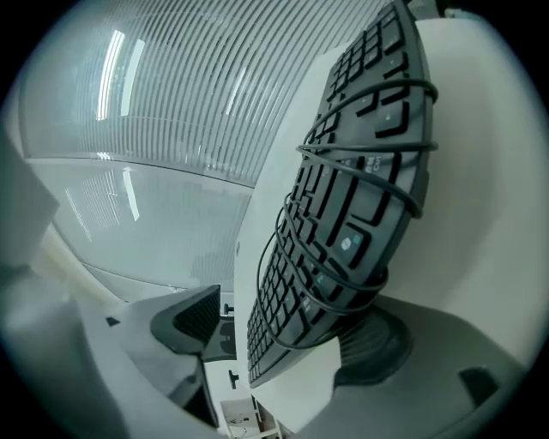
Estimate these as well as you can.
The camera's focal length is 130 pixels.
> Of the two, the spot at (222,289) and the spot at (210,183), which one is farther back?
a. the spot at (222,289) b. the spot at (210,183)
a
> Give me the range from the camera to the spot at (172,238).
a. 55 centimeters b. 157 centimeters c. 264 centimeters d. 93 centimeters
a
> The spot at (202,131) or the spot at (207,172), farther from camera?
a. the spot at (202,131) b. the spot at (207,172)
b
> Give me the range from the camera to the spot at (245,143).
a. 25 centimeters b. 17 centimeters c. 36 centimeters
c
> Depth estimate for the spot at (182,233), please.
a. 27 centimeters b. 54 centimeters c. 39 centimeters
b
